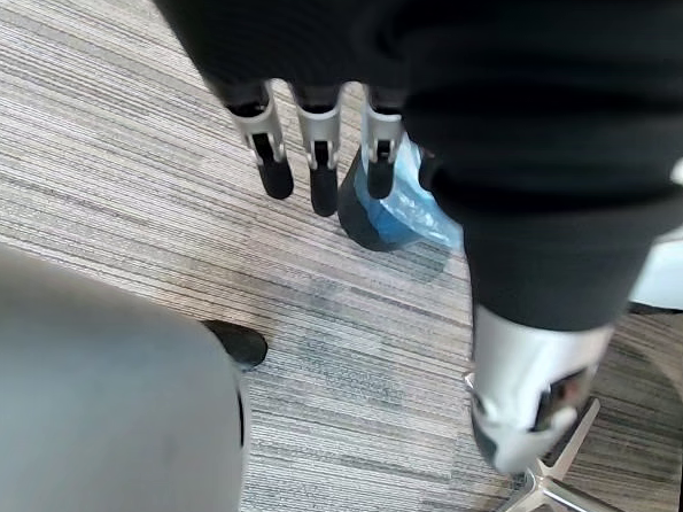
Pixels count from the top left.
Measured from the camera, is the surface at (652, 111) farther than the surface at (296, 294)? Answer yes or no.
No
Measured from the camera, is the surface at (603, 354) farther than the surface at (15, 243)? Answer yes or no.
Yes
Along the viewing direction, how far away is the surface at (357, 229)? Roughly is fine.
59 cm
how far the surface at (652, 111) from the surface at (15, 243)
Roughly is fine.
66 cm
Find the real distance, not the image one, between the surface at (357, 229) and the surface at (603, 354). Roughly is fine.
63 cm
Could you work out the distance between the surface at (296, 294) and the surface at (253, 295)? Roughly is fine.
7 cm
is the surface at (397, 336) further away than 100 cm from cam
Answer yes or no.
No
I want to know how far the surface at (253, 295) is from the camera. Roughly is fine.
57 cm
